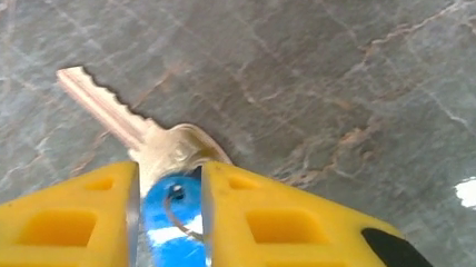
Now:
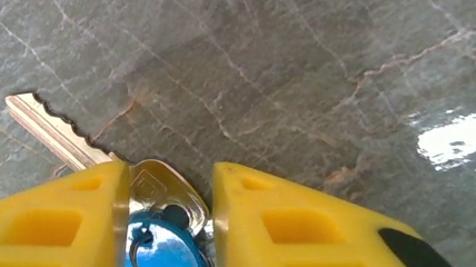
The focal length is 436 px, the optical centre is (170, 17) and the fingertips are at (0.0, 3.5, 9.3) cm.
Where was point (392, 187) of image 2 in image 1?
[400, 146]
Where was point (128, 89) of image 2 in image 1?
[164, 61]
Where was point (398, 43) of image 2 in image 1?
[401, 14]
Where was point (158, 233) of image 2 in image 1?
[189, 190]
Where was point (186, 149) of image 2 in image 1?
[215, 114]
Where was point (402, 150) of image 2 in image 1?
[408, 112]
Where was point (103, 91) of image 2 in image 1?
[143, 64]
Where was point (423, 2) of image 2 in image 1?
out of view
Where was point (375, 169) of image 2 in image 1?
[385, 130]
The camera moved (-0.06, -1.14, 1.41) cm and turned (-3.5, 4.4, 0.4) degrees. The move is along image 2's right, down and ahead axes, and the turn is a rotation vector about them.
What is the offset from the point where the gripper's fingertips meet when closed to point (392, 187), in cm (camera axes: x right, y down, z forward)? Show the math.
Match in image 1: (400, 146)
Lens distortion: small
With the camera's turn undone = (400, 146) rotated by (3.5, -4.4, -0.4) degrees = (356, 112)
Parallax in y = 112 − 187 = -75 px
Pixels from centre = 112 − 17 = 95 px
Depth = (focal length × move down − pixels from centre × move ahead) ÷ parallax = (436 × (-1.14) − 95 × 1.41) ÷ (-75) = (-497.04 − 133.95) ÷ (-75) = -630.99 ÷ (-75) = 8.4 cm
Right of the camera = (x − centre x) × depth ÷ focal length = (392 − 170) × 8.4 ÷ 436 = 4.3 cm
Down from the camera = (y − centre y) × depth ÷ focal length = (187 − 17) × 8.4 ÷ 436 = 3.3 cm
From the fingertips = (right, down, depth) − fingertips = (4.3, 3.3, 8.4) − (0.0, 3.5, 9.3) = (4.3, -0.2, -0.9) cm
Between the fingers? maybe
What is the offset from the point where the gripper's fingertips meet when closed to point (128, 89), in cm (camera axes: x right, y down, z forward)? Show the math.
Match in image 1: (164, 61)
Lens distortion: small
With the camera's turn undone = (164, 61) rotated by (3.5, -4.4, -0.4) degrees = (131, 34)
Parallax in y = 34 − 89 = -55 px
Pixels from centre = 34 − 17 = 17 px
Depth = (focal length × move down − pixels from centre × move ahead) ÷ parallax = (436 × (-1.14) − 17 × 1.41) ÷ (-55) = (-497.04 − 23.97) ÷ (-55) = -521.01 ÷ (-55) = 9.5 cm
Right of the camera = (x − centre x) × depth ÷ focal length = (128 − 170) × 9.5 ÷ 436 = -0.9 cm
Down from the camera = (y − centre y) × depth ÷ focal length = (89 − 17) × 9.5 ÷ 436 = 1.6 cm
From the fingertips = (right, down, depth) − fingertips = (-0.9, 1.6, 9.5) − (0.0, 3.5, 9.3) = (-0.9, -1.9, 0.2) cm
Between the fingers? maybe
